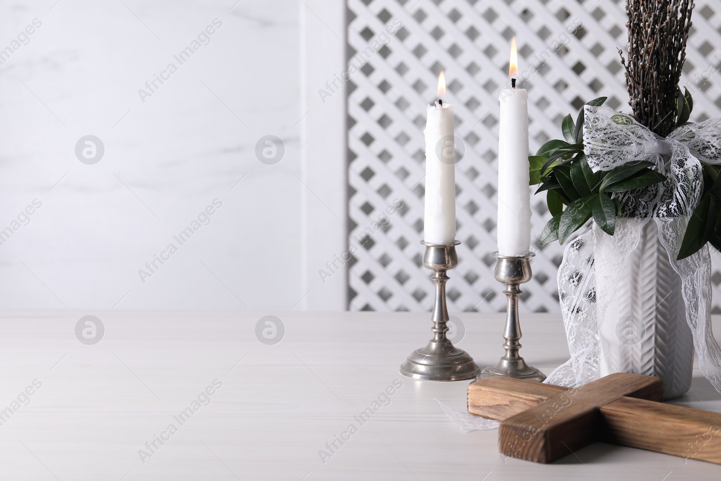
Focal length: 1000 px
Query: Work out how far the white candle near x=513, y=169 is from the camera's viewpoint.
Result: 72.0cm
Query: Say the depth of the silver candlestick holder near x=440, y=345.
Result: 78.3cm
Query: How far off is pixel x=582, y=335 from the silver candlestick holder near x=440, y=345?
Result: 10.9cm
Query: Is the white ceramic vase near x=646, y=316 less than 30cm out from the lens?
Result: no
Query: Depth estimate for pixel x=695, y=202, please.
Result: 68.5cm
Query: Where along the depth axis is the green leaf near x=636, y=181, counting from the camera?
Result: 68.4cm
